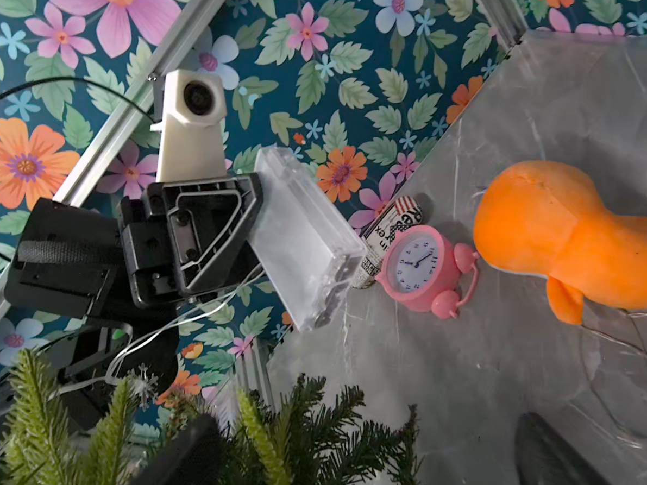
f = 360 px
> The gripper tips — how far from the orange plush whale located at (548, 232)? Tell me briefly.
Estimated at 11.6 in.
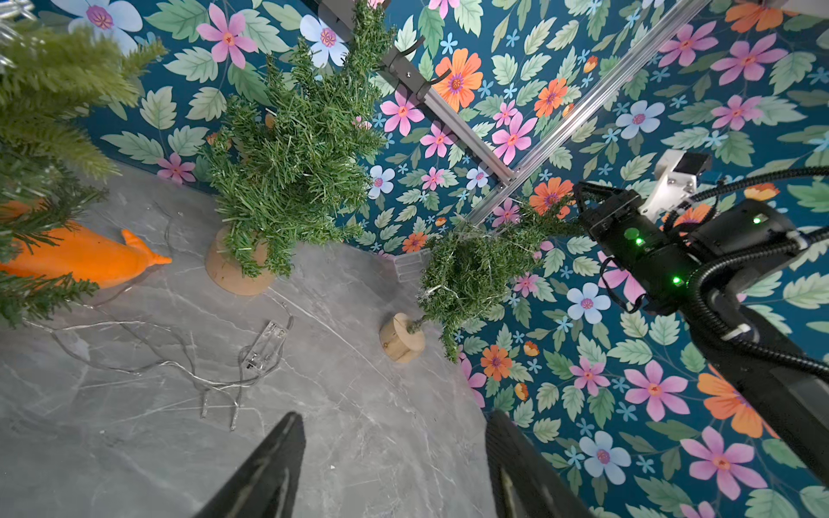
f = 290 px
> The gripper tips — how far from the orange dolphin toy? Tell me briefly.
Estimated at 16.2 in.
